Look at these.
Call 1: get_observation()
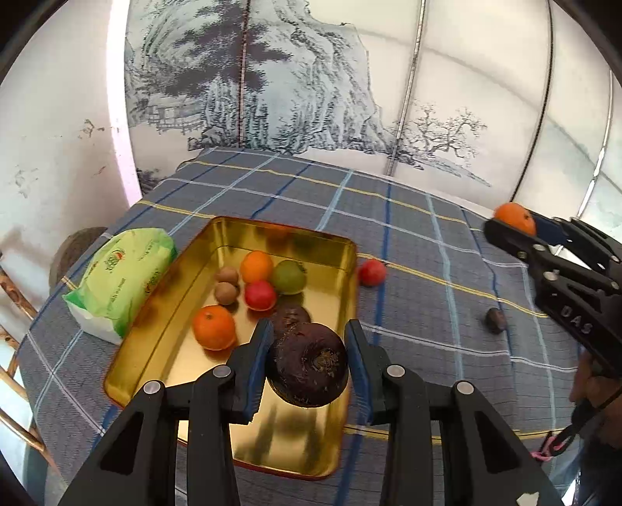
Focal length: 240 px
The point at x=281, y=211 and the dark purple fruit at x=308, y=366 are 32.9 centimeters apart.
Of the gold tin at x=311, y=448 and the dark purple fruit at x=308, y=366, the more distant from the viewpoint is the gold tin.
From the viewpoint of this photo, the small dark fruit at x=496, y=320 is 23.5 centimeters away.
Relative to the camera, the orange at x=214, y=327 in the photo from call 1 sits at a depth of 18.6 centimeters.
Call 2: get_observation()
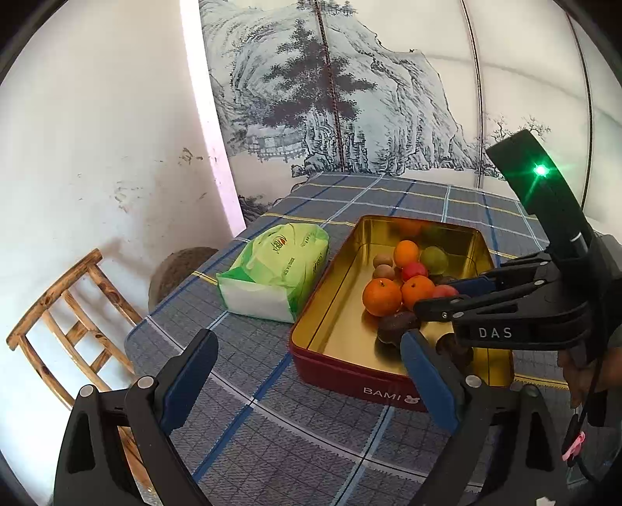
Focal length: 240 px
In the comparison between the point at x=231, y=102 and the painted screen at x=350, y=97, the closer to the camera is the painted screen at x=350, y=97.
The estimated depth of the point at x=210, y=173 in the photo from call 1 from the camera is 49.4 centimeters.
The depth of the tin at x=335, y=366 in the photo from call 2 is 15.4 centimeters.
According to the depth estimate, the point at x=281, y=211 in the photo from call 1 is 39.0 centimeters from the camera.
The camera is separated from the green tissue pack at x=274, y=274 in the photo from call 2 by 23.3 centimeters.
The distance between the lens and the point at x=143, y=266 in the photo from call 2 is 73.0 centimeters.
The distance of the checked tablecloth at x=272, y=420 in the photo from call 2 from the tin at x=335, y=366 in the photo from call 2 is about 7.4 centimeters.
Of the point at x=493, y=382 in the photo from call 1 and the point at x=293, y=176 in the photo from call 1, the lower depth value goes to the point at x=493, y=382 in the photo from call 1.
